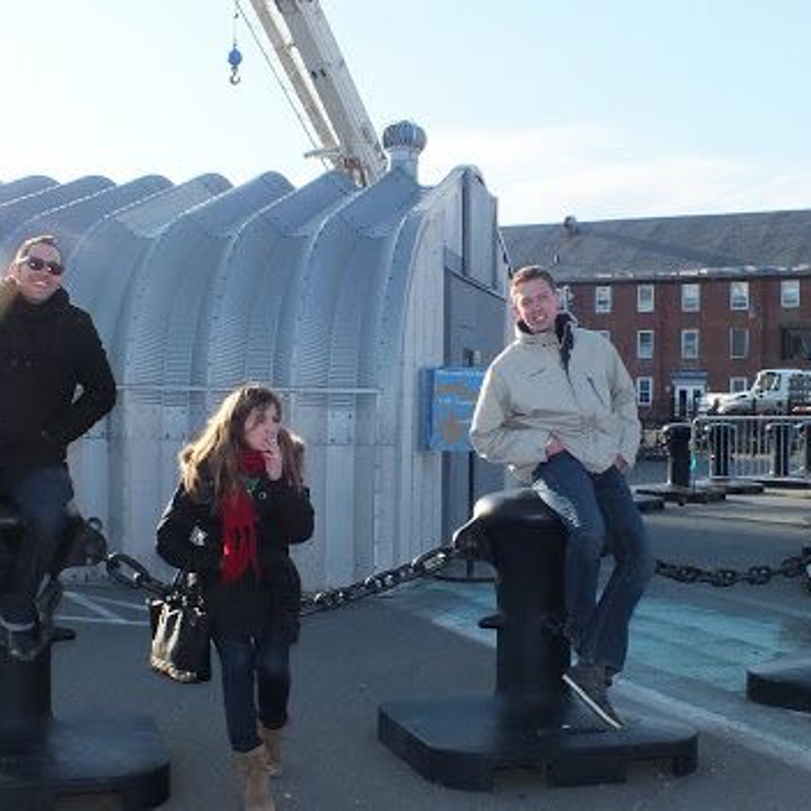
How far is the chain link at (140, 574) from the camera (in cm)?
559.8
